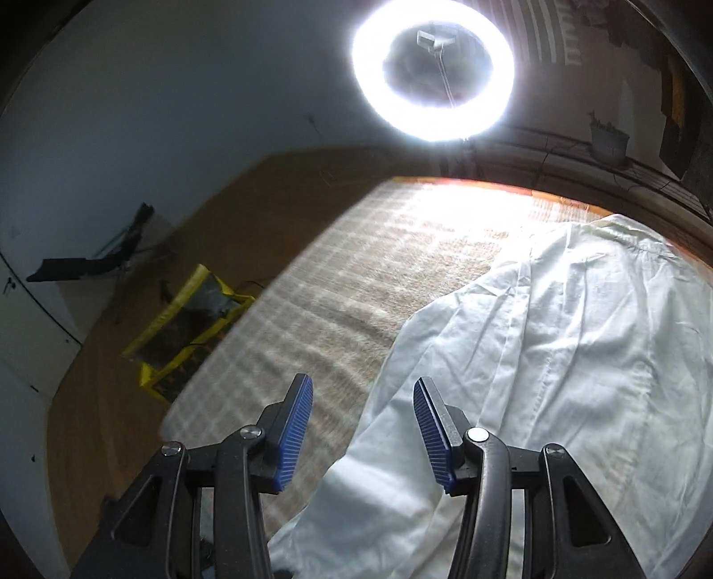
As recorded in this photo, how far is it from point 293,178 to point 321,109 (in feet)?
1.998

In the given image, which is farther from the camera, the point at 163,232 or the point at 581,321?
the point at 163,232

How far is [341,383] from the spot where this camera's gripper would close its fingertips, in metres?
0.145

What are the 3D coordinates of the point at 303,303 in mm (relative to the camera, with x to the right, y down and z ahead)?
(-76, -8, 365)

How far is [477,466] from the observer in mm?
63

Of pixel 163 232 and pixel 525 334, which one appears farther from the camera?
pixel 163 232

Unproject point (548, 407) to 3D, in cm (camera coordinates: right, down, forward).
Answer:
(15.5, 8.0, 17.5)

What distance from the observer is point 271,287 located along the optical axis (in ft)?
1.377

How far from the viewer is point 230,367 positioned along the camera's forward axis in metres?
0.337

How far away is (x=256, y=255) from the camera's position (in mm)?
1216

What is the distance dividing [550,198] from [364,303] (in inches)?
13.66

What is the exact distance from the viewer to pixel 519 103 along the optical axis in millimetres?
799

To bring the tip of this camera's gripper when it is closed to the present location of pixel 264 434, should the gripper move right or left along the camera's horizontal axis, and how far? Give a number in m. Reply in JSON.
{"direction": "left", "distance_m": 0.030}

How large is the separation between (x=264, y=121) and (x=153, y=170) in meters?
1.070

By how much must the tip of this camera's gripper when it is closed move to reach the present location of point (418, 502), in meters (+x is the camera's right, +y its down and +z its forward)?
(0.041, 0.102, 0.029)

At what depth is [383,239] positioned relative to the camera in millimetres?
396

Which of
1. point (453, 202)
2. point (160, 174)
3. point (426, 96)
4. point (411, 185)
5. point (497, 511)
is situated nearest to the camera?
point (497, 511)

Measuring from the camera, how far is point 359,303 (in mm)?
329

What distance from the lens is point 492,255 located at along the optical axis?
0.303m

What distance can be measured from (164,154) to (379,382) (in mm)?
2401

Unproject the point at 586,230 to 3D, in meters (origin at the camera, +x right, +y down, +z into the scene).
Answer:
(0.305, -0.106, 0.265)

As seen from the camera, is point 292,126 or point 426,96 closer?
point 426,96

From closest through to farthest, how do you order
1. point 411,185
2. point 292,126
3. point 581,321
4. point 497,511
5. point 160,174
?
point 497,511
point 581,321
point 411,185
point 160,174
point 292,126

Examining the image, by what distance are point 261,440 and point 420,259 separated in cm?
30.8

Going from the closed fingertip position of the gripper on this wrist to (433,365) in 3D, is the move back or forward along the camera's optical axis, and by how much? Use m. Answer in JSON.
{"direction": "forward", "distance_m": 0.096}

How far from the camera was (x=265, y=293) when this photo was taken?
41.5 cm

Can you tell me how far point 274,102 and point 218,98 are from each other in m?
0.507
